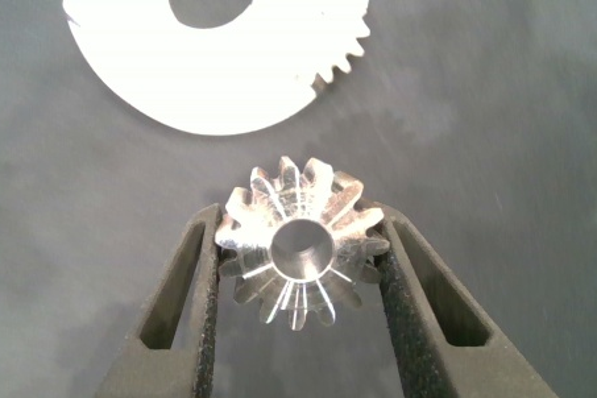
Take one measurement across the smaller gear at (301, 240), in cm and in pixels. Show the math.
Actual size ≈ 4.0 cm
Edges: (262, 320), (336, 172)
Size in pixels = √((336 - 262)² + (320 - 172)²) = 165 px
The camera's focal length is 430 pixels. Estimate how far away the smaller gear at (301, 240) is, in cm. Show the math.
Distance = focal length · actual size / size in pixels = 430 · 4.0 / 165 = 10.4 cm
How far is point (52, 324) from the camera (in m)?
0.230
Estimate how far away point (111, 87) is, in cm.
21.3
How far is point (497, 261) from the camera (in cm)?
20.5
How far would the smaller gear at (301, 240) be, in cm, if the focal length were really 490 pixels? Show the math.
Distance = focal length · actual size / size in pixels = 490 · 4.0 / 165 = 11.9 cm
